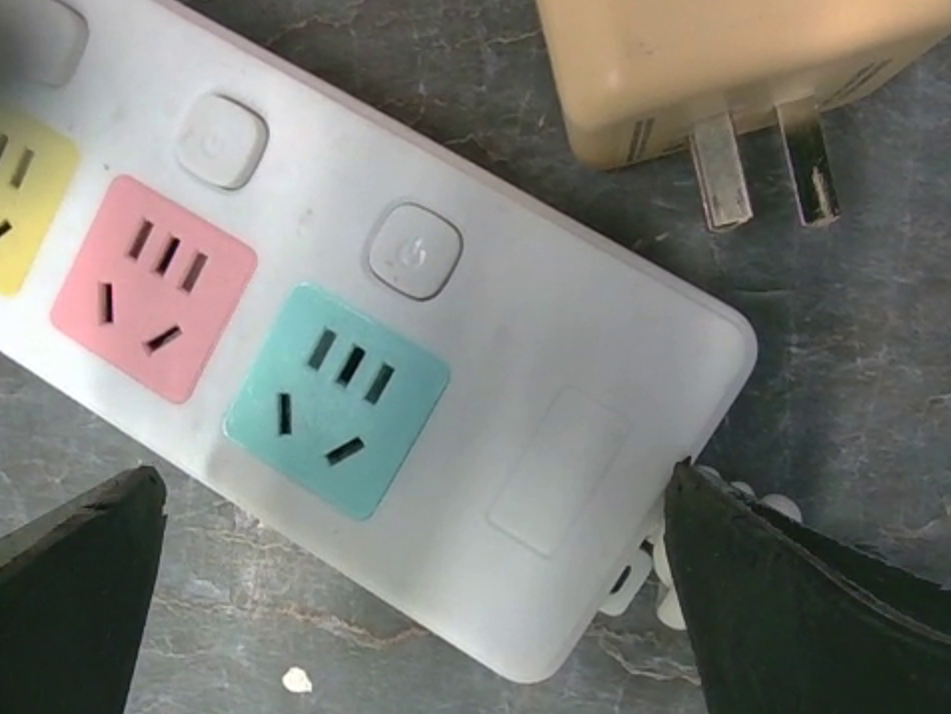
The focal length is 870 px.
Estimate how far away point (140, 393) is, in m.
0.168
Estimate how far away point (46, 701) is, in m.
0.104
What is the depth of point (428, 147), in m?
0.154
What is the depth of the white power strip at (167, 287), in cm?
16.8
